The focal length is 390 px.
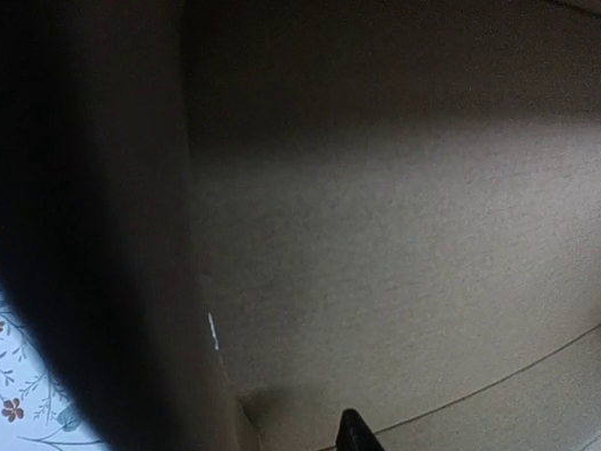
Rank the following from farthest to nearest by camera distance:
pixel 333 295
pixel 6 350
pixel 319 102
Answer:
pixel 6 350, pixel 333 295, pixel 319 102

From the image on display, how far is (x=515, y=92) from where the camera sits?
71mm

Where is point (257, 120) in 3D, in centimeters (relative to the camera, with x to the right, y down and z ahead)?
(-0.7, -1.8, 6.3)

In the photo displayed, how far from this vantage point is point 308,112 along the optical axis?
0.064 metres

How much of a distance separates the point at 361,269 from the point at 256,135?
0.041 meters

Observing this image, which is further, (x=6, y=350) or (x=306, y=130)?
(x=6, y=350)

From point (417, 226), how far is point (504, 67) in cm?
4.0

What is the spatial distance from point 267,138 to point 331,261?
0.105ft

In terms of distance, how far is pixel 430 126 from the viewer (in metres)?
0.071

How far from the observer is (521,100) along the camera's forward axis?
0.072 m

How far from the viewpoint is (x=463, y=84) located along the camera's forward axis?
0.220 ft

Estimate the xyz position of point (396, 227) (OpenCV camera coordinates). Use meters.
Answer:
(0.021, 0.000, 0.083)

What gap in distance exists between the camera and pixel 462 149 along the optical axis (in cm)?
7.6

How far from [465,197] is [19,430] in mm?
281

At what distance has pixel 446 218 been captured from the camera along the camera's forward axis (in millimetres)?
85

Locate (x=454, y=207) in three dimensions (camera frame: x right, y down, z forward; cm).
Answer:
(3.5, -0.4, 8.4)

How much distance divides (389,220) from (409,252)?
0.012 m

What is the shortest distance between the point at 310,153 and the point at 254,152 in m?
0.010

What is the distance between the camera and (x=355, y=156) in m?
0.071

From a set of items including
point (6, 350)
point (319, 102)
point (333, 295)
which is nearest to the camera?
point (319, 102)

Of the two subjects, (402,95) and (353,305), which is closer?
(402,95)

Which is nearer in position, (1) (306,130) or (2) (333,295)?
(1) (306,130)

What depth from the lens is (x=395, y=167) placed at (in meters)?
0.074
